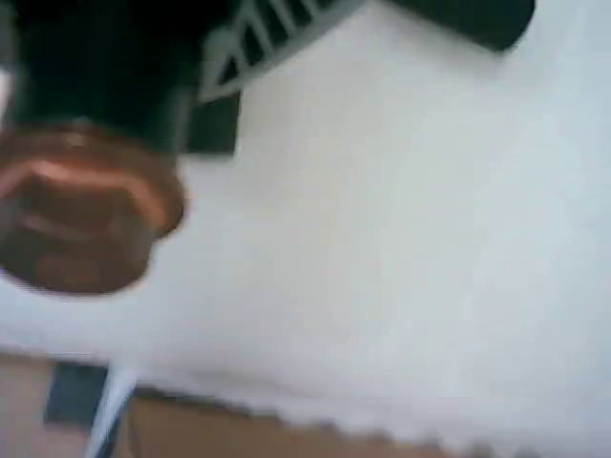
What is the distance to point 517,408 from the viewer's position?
8.52 inches

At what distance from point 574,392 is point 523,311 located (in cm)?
4.4

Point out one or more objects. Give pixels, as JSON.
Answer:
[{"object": "black sleeve", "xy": [94, 87]}]

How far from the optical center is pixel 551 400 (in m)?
0.216

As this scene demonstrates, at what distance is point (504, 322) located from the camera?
0.745ft

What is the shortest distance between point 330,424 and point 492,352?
9.1 centimetres

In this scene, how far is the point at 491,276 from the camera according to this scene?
234 mm

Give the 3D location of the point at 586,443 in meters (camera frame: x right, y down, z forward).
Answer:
(0.139, 0.108, 0.209)

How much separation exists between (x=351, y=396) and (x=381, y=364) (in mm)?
22

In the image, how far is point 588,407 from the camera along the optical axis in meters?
0.213

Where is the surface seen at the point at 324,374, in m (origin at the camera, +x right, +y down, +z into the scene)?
(0.013, 0.081, 0.232)

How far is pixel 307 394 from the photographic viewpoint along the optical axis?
230 millimetres

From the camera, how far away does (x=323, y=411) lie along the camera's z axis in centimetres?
22.7

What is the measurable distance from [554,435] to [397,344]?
0.277 feet

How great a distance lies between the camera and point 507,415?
0.216 meters
